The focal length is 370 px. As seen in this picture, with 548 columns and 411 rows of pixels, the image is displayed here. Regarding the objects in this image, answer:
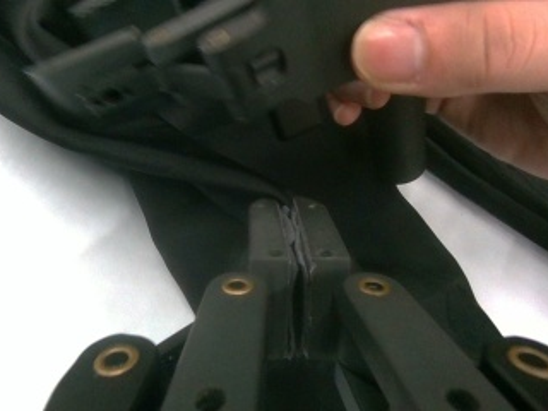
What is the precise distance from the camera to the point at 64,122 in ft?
0.463

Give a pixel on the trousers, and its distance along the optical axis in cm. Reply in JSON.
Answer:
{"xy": [228, 232], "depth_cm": 14.2}

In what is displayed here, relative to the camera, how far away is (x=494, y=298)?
196 mm

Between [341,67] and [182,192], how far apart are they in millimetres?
81

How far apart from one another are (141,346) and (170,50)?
6.7cm

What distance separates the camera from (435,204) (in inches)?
8.50

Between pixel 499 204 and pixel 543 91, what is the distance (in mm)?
139

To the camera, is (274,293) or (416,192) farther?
(416,192)

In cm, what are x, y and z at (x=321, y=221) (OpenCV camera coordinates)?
(1.2, 0.4, 9.4)

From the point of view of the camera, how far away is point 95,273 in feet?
0.439

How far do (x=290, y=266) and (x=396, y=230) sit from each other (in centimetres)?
11.9

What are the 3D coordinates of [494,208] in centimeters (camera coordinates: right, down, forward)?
(12.9, 0.1, 22.7)

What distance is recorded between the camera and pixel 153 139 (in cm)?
14.8

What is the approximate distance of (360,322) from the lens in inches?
2.54

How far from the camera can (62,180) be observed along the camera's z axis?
14.7 centimetres

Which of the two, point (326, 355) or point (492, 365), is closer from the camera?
point (492, 365)

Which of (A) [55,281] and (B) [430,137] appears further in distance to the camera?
(B) [430,137]

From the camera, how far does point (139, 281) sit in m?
0.138
